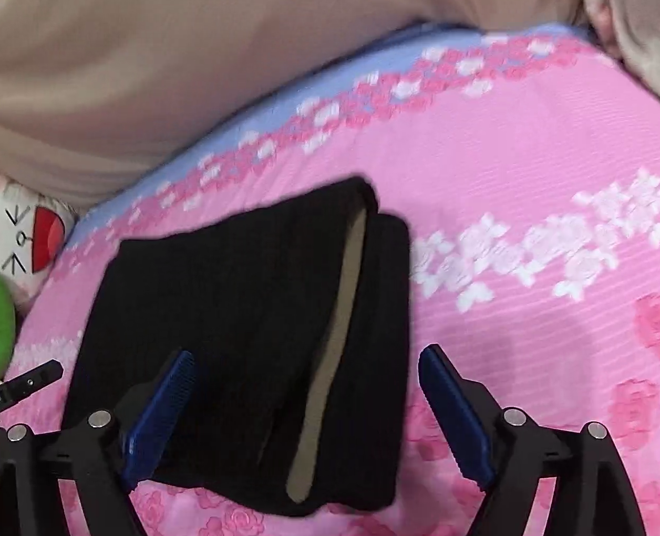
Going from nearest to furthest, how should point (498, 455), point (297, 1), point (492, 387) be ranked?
1. point (498, 455)
2. point (492, 387)
3. point (297, 1)

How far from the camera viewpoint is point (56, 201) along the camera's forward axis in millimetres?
658

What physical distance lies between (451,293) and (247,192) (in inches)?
10.14

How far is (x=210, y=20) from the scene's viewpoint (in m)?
0.299

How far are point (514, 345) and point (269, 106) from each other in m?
0.474

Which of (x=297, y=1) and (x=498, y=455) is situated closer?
(x=498, y=455)

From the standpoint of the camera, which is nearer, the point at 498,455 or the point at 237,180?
the point at 498,455

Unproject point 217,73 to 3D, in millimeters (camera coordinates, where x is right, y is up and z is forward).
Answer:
(-153, 274, 377)

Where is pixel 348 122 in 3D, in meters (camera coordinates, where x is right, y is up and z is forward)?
(0.022, 0.162, 0.337)

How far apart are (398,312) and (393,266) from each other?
2.9 cm

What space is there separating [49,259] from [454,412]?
1.001 m

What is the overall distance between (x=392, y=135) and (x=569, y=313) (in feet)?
0.739

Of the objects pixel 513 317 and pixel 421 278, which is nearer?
pixel 513 317

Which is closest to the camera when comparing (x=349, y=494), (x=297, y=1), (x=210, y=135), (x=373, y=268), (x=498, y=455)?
(x=498, y=455)

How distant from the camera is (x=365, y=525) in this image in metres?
0.121

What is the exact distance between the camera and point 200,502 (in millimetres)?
161

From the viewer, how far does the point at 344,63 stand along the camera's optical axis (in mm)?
422

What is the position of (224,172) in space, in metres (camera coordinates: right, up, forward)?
(-0.143, 0.132, 0.418)

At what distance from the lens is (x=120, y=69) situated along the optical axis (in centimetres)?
32.6

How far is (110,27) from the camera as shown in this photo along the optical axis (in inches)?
10.50

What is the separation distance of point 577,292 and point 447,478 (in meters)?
0.118

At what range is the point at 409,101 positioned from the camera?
1.018 ft

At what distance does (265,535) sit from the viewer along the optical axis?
0.444ft
